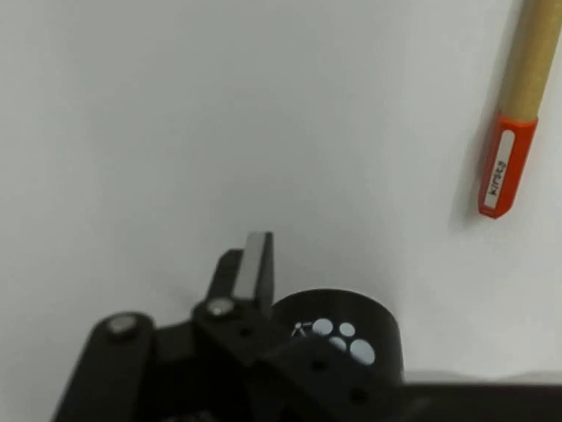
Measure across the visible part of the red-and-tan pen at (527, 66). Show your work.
Real size ≈ 1.5 cm
Edges: (508, 61), (549, 72)
Apparent size = √((549 - 508)² + (72 - 61)²) = 42 px
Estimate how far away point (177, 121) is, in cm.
23.5
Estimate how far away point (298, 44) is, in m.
0.212
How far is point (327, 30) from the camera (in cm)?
20.8
